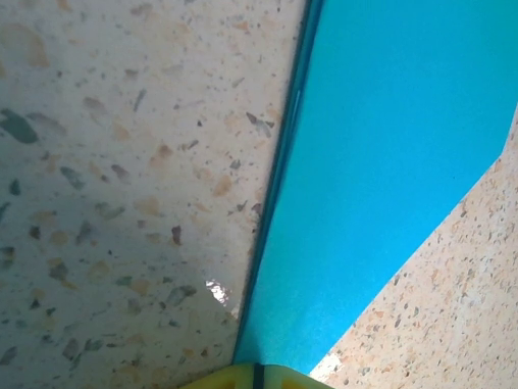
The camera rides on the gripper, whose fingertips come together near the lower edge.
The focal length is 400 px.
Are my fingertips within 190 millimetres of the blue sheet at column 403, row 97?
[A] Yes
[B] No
[A]
